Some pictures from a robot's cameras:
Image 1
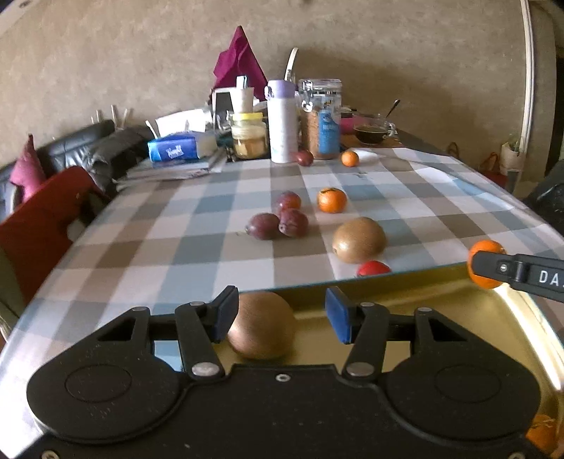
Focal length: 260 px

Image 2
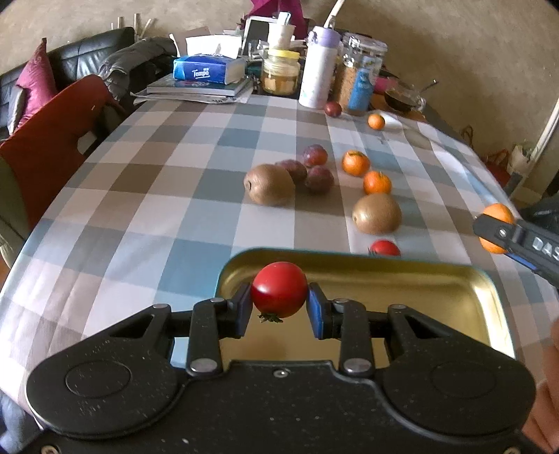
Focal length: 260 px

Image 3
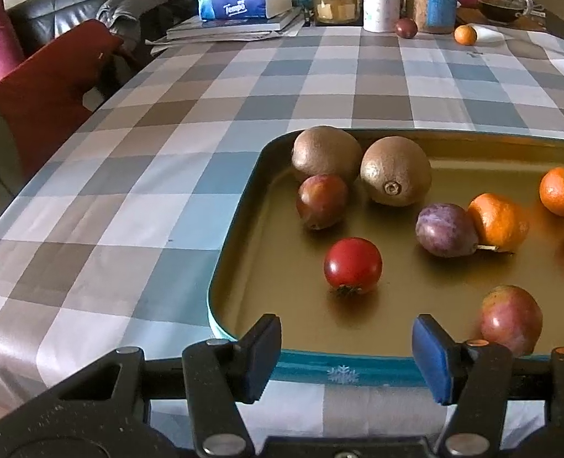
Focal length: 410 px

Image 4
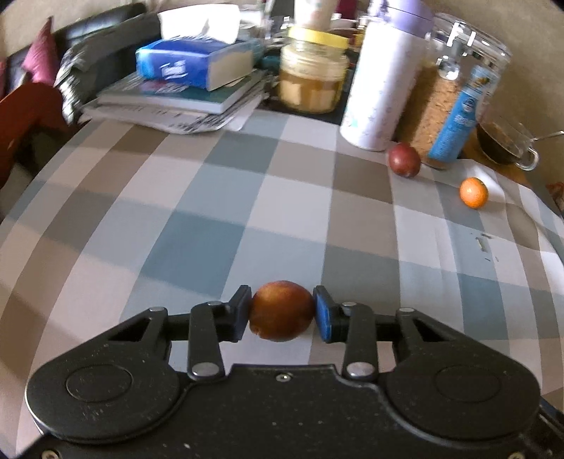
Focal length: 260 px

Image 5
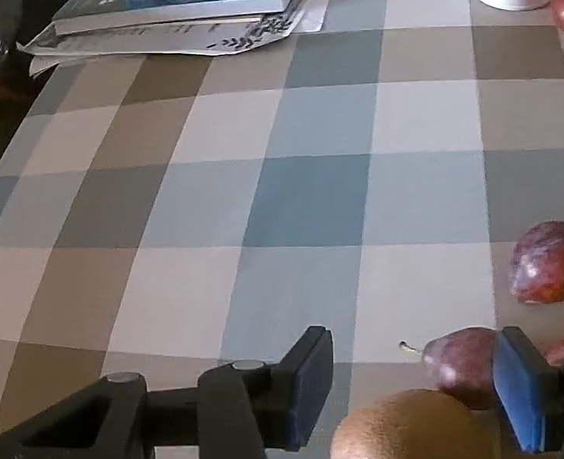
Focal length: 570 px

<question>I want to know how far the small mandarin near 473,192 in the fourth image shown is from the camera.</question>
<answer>Measured from the camera, the small mandarin near 473,192 in the fourth image shown is 0.246 m away.</answer>
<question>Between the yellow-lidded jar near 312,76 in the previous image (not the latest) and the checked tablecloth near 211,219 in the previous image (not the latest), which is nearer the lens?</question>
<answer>Comparing the checked tablecloth near 211,219 in the previous image (not the latest) with the yellow-lidded jar near 312,76 in the previous image (not the latest), the nearer to the camera is the checked tablecloth.</answer>
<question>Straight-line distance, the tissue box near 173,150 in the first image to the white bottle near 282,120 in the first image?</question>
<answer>Measured in 3D, the distance from the tissue box near 173,150 in the first image to the white bottle near 282,120 in the first image is 0.290 m.</answer>
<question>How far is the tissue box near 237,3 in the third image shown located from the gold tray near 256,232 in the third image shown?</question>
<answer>The distance of the tissue box near 237,3 in the third image shown from the gold tray near 256,232 in the third image shown is about 0.606 m.</answer>
